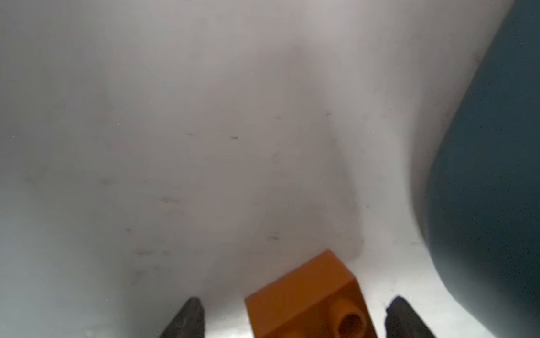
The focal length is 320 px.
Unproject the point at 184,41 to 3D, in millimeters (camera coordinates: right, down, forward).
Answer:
(-24, -34, 91)

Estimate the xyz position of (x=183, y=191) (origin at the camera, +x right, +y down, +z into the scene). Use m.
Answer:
(-0.025, 0.005, 0.098)

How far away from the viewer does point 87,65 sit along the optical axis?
8.7cm

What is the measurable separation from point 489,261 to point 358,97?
56 mm

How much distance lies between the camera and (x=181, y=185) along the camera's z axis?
9.7 centimetres

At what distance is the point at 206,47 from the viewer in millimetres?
92

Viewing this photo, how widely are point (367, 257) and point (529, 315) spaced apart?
5.1 centimetres

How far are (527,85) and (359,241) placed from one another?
0.217 ft

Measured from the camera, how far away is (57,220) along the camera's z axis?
0.092 metres

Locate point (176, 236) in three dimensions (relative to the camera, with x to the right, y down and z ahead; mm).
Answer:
(-27, 18, 99)

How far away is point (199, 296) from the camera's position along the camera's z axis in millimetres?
104

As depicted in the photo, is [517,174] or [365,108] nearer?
[517,174]

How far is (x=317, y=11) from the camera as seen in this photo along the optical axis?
96 mm

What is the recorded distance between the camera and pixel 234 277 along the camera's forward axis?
0.345 ft

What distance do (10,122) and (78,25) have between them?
28mm

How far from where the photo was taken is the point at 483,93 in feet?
0.304

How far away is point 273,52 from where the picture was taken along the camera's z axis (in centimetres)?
9.6

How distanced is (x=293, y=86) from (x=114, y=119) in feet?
0.169

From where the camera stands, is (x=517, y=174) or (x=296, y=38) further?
(x=296, y=38)

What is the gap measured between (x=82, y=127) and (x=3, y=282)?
0.137 ft
